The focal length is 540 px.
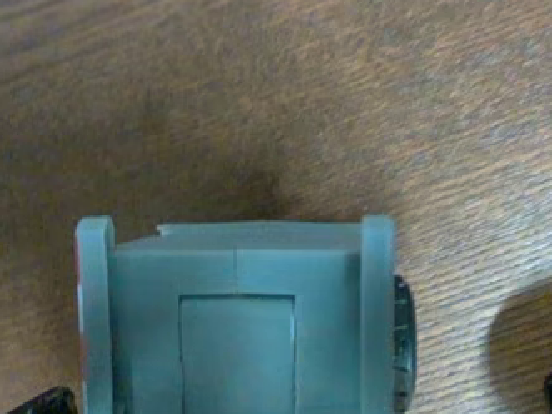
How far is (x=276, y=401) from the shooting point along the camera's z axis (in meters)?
0.083

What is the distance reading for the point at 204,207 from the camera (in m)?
0.146

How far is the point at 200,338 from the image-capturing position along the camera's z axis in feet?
0.275

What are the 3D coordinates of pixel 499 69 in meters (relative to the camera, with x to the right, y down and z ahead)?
(0.058, -0.035, 0.135)

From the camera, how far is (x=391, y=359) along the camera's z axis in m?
0.080

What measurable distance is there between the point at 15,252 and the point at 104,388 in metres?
0.083

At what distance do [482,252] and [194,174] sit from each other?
7.9 centimetres

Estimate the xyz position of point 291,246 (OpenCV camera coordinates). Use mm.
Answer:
(3, 6, 86)

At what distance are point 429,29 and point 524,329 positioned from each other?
0.272 ft

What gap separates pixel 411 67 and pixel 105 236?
9.1cm

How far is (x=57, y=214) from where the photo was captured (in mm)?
151

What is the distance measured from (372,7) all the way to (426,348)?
0.297 feet

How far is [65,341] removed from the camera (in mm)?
153

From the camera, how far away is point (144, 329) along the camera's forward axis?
0.085m

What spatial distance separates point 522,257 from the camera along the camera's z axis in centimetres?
13.7

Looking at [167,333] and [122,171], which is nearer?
[167,333]

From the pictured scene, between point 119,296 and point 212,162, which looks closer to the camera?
point 119,296

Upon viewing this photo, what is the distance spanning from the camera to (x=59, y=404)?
0.282 ft

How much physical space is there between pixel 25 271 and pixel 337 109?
0.095 meters

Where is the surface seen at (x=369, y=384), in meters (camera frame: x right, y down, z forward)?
(0.014, 0.027, 0.080)
